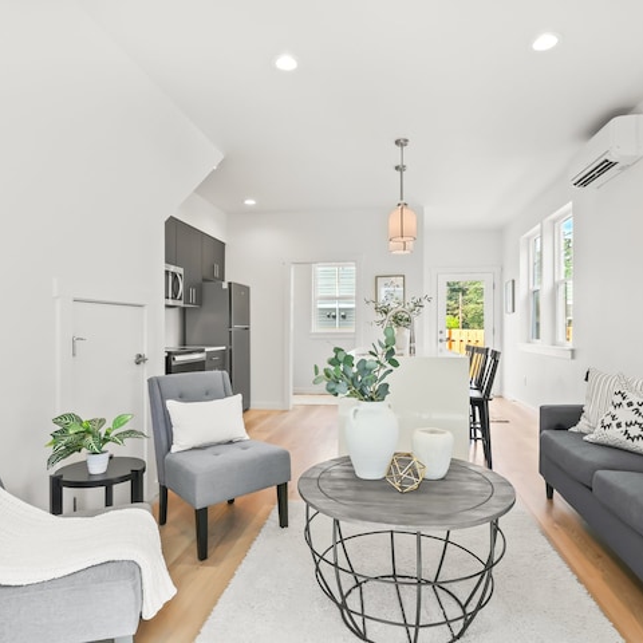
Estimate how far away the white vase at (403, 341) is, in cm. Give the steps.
Edge pixels: (402, 327), (403, 355)
Real span: about 34.1 cm
Apparent span = sqrt((403 - 402)^2 + (355 - 327)^2) = 28 px
Focal length: about 500 px
Depth = focal length * real span / apparent span = 500 * 34.1 / 28 = 608.9 cm
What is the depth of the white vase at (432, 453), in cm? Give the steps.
Edge pixels: (432, 427), (432, 480)
Real span: about 20.1 cm
Apparent span = 480 - 427 = 53 px
Depth = focal length * real span / apparent span = 500 * 20.1 / 53 = 189.6 cm
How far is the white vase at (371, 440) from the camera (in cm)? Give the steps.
Edge pixels: (371, 401), (371, 480)
Real span: about 30.3 cm
Apparent span = 480 - 401 = 79 px
Depth = focal length * real span / apparent span = 500 * 30.3 / 79 = 191.8 cm
